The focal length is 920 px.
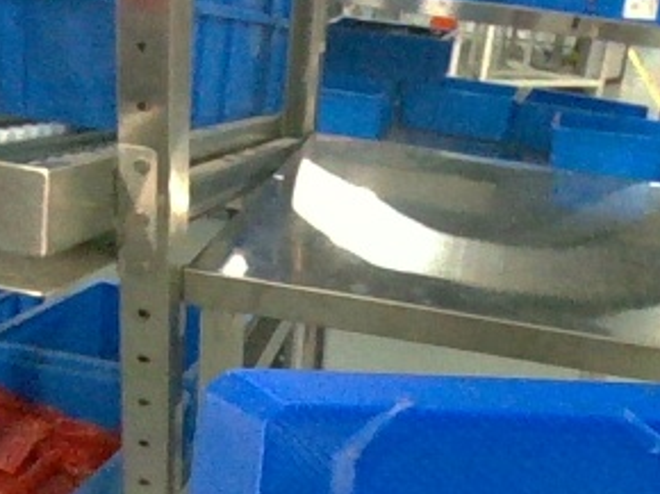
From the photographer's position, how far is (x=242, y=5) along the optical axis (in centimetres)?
132.4

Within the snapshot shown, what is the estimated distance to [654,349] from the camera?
2.754 feet

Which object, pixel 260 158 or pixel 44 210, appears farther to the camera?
pixel 260 158

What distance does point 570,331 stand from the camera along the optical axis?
2.800 feet

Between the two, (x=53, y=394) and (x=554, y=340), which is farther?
(x=53, y=394)

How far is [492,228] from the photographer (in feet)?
3.680

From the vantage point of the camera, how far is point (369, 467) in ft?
0.215

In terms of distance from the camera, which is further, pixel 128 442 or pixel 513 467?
pixel 128 442

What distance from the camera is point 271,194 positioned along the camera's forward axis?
1165 mm

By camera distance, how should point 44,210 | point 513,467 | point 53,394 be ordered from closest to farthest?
point 513,467, point 44,210, point 53,394

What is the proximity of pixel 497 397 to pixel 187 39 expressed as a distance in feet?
2.611

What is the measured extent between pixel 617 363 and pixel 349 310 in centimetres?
25.7

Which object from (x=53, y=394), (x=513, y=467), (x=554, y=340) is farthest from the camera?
(x=53, y=394)

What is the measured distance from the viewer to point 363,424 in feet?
0.223

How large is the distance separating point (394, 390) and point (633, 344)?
0.823 m

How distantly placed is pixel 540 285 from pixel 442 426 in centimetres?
91.7

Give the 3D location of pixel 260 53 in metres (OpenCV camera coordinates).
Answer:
(-0.103, -0.285, 1.435)

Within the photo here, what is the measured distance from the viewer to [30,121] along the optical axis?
1265mm

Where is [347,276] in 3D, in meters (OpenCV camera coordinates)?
(0.017, 0.031, 0.930)

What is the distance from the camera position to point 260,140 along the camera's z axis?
1.394 meters

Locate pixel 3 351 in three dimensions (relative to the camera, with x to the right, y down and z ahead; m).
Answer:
(-0.490, 0.159, 1.386)
